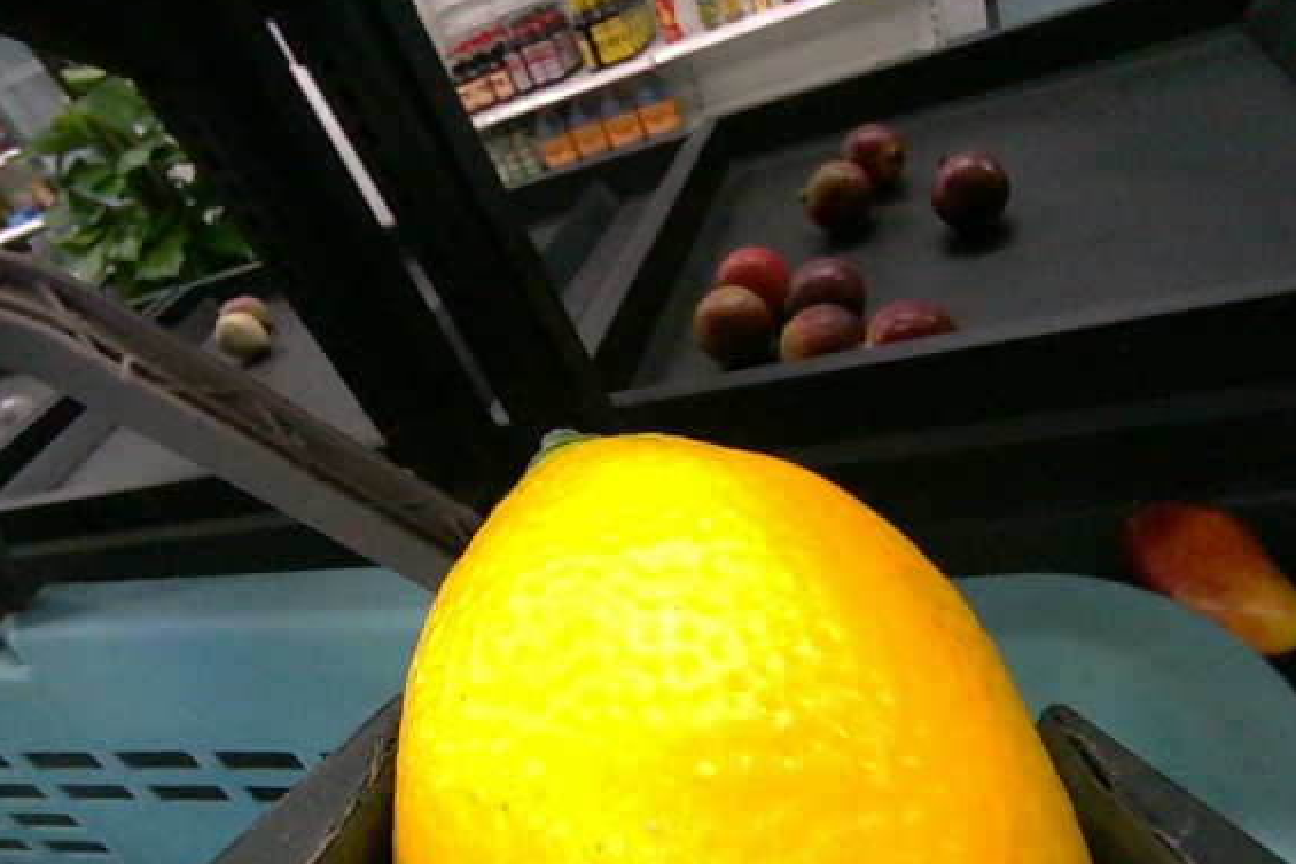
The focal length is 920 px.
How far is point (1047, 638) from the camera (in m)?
0.160
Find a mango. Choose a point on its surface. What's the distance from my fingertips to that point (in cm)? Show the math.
Where the fingertips would meet: pixel (728, 733), depth ≈ 10.0 cm
Mango: pixel (748, 727), depth ≈ 6.7 cm
Ahead = object depth - fingertip depth = 6.7 - 10.0 = -3.3 cm
Right of the fingertips ≈ -0.1 cm
Down from the fingertips ≈ -0.8 cm
Total distance = sqrt(ahead^2 + right^2 + down^2) = sqrt((-3.3)^2 + (-0.1)^2 + (-0.8)^2) = 3.4 cm
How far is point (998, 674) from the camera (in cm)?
7.9
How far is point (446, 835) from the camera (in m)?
0.070
